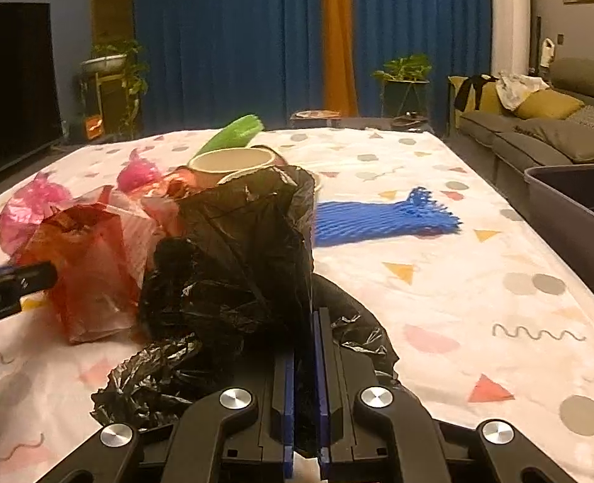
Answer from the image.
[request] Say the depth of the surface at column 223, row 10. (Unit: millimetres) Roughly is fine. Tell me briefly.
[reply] I'd estimate 2915 millimeters.
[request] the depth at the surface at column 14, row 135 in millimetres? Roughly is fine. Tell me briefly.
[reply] 1516 millimeters.
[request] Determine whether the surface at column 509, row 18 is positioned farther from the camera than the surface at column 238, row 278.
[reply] Yes
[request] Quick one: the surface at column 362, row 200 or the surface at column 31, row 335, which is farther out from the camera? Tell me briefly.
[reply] The farther one is the surface at column 362, row 200.
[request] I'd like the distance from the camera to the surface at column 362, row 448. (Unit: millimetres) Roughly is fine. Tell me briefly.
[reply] Approximately 67 millimeters.
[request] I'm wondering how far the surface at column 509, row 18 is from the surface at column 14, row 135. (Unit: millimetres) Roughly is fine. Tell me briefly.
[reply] It's about 3651 millimeters.
